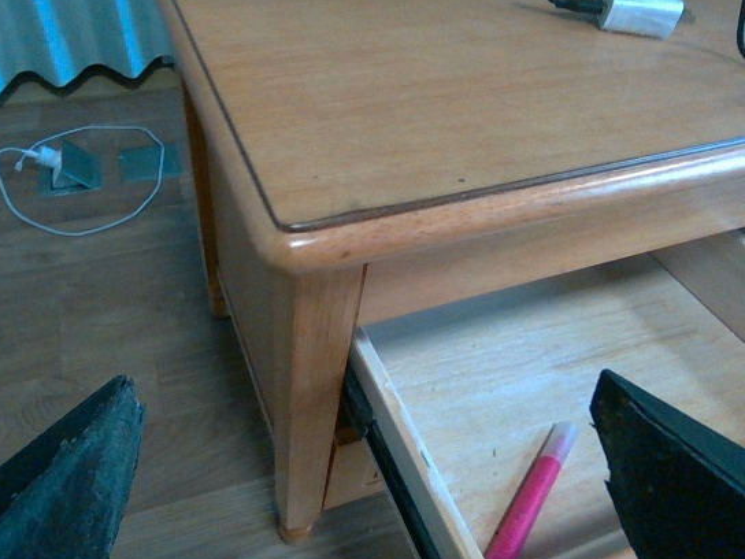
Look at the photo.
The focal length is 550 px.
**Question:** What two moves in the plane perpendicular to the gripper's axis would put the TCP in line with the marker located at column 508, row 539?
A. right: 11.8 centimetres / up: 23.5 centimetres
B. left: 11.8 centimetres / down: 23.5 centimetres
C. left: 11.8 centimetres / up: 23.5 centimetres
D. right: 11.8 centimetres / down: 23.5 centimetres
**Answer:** D. right: 11.8 centimetres / down: 23.5 centimetres

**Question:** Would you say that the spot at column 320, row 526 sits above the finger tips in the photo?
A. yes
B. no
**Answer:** B. no

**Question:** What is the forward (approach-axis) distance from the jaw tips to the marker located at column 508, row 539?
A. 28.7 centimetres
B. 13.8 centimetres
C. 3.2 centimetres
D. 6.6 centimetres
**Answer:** B. 13.8 centimetres

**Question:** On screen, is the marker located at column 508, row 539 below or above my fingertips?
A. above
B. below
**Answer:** B. below

